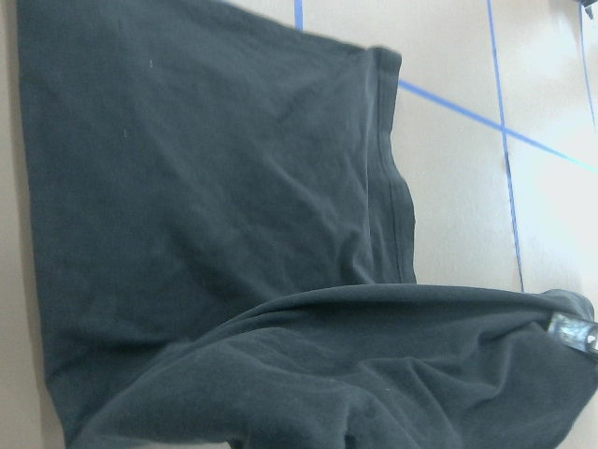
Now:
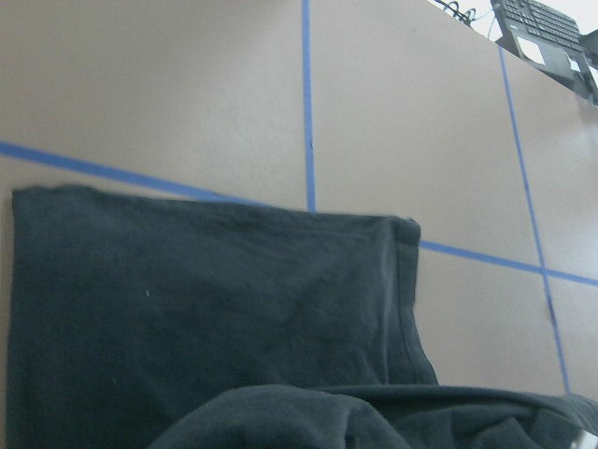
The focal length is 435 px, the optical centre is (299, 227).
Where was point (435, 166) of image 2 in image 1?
out of view
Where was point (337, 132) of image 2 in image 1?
out of view
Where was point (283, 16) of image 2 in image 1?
out of view
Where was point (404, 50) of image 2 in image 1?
out of view
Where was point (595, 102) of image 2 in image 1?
out of view
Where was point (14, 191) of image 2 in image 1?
out of view
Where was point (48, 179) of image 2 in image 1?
out of view
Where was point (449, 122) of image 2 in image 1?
out of view
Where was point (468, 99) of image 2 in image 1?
out of view
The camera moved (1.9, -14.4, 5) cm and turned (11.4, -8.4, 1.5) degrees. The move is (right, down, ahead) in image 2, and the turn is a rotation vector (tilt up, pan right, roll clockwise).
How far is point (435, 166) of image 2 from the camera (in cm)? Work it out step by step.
Same point in image 1: out of view, so can't triangulate
Depth by eye ≈ 51.6 cm
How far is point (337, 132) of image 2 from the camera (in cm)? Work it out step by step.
Same point in image 1: out of view, so can't triangulate
Depth by eye ≈ 45.6 cm
